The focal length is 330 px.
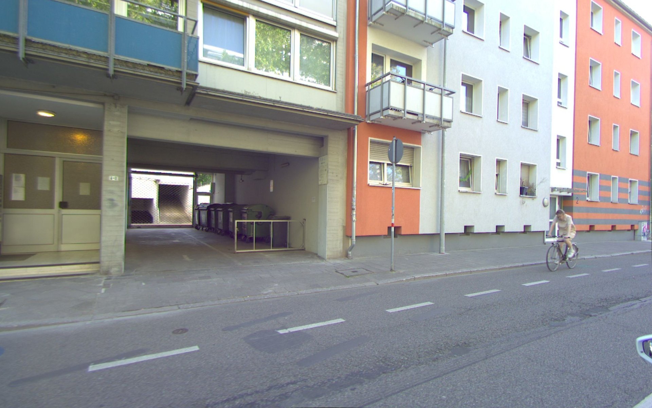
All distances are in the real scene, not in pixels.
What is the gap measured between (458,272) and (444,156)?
4570 mm

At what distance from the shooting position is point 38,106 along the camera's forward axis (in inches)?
278

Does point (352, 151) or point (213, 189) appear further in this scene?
point (213, 189)

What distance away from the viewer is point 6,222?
309 inches

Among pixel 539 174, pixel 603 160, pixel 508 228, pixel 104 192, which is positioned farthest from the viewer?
pixel 603 160

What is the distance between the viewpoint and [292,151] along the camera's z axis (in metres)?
9.42

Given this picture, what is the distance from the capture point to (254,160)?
13629 mm

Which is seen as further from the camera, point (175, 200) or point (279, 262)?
point (175, 200)

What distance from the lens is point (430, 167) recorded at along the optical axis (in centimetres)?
1123

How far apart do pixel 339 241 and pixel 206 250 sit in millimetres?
3962

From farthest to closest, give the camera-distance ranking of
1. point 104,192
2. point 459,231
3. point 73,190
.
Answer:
point 459,231 → point 73,190 → point 104,192

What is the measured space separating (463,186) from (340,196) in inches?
221

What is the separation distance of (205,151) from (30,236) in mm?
5891

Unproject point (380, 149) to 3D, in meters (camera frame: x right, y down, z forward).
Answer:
(1.64, -1.74, 10.56)

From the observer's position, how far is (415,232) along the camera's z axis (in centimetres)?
1122

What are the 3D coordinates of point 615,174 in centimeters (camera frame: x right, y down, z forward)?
(1597, -171, 1863)

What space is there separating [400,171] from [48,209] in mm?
9946

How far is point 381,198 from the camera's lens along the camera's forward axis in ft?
33.4

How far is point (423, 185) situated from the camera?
11089 mm

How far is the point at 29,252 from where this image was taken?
25.6ft

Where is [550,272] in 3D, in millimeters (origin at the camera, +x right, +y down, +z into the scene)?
(5647, 1612, 8497)

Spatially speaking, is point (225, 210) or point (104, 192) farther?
point (225, 210)

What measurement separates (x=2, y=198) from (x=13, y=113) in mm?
1922
